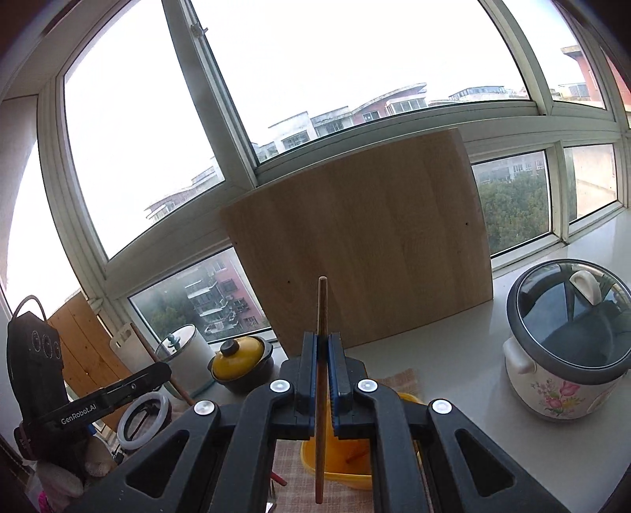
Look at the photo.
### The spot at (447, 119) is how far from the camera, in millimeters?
It's 435mm away.

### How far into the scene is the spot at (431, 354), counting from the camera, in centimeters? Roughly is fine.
That's 46cm.

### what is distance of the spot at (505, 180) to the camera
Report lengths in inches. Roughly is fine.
Close to 20in.

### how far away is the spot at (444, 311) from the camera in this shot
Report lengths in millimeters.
Roughly 522mm.

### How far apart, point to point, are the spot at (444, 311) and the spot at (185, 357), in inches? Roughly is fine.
They're about 27in apart.

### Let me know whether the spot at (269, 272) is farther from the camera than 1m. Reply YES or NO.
NO

